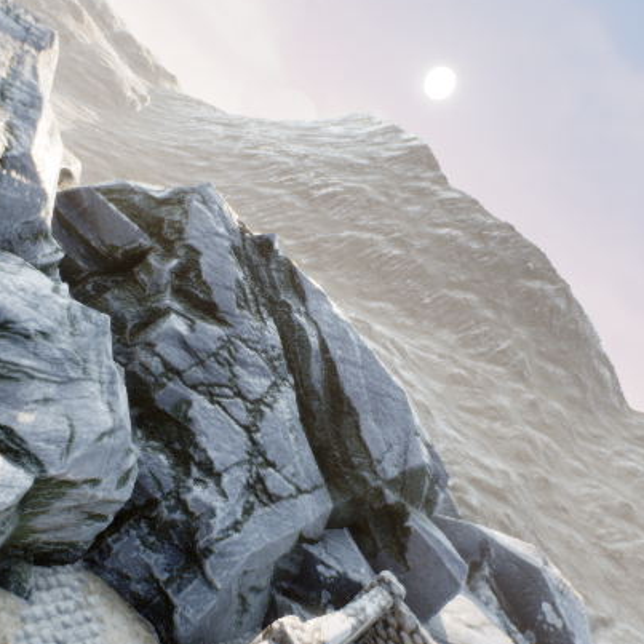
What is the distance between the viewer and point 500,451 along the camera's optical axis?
2224 inches

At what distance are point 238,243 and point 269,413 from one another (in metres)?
6.07

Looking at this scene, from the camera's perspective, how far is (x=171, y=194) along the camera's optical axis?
16959mm

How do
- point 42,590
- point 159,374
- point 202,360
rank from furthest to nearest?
point 202,360, point 159,374, point 42,590

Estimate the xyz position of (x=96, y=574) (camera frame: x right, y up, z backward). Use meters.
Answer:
(-4.45, -4.97, -9.61)

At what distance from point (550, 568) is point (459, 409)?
39.5 m

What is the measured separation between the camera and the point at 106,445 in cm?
822

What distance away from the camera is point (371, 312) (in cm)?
7657

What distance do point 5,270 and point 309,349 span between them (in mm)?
8811

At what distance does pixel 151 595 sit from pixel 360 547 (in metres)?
6.63

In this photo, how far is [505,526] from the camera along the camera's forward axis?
40141 millimetres

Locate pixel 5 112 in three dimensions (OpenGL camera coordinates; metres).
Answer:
(-7.04, 4.65, -10.66)

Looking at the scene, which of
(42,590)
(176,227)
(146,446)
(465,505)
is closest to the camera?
(42,590)

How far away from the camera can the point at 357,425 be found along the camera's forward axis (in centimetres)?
1550

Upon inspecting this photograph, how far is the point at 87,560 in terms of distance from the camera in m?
9.62

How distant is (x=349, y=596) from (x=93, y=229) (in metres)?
12.4

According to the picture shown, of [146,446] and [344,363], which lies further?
[344,363]

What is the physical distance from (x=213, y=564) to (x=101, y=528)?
7.81ft

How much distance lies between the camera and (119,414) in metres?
8.74

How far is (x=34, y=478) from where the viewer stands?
669cm

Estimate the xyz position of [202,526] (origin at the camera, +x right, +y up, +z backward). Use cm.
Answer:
(-247, -417, -1019)

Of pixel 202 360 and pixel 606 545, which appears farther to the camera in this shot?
pixel 606 545

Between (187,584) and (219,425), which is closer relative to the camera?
(187,584)
